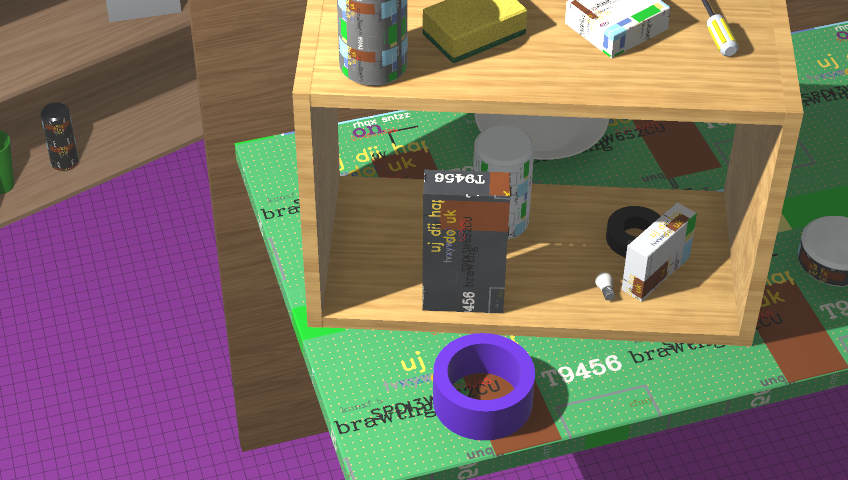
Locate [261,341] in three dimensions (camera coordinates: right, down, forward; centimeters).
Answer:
(-25.0, 15.6, 258.7)

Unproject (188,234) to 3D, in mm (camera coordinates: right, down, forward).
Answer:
(-436, -10, 3114)

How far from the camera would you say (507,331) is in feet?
5.986

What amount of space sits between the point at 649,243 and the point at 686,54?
248 millimetres

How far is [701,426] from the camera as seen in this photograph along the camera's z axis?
110.48 inches

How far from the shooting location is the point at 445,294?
1.811 m

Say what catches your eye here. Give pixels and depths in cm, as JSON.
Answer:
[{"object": "box", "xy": [465, 240], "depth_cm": 175.1}]

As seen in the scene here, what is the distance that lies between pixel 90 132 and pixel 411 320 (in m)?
1.632

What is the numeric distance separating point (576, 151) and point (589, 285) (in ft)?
0.700

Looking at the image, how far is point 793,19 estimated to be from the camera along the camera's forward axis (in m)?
2.448

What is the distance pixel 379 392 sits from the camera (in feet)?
5.814

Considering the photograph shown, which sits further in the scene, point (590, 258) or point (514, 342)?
point (590, 258)

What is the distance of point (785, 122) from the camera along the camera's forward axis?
1590 millimetres

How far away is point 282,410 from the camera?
271.9cm

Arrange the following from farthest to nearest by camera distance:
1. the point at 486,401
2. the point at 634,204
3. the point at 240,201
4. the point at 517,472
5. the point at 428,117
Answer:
1. the point at 517,472
2. the point at 240,201
3. the point at 428,117
4. the point at 634,204
5. the point at 486,401

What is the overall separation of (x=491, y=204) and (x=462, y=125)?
373mm

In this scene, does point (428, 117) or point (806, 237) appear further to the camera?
point (428, 117)

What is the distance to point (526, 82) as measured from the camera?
161.0 cm
